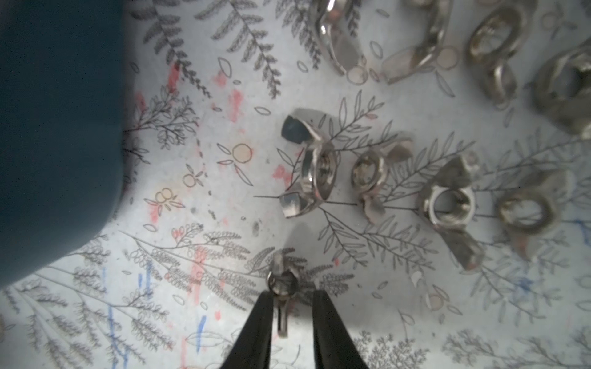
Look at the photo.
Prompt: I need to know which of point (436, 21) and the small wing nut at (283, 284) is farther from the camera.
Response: small wing nut at (283, 284)

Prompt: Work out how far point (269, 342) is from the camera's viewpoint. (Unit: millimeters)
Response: 87

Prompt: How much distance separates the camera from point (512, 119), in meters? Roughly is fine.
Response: 0.08

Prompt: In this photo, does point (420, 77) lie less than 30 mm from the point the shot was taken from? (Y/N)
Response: N

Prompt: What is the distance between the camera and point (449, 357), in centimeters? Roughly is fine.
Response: 10

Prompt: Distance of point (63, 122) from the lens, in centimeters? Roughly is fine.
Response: 6

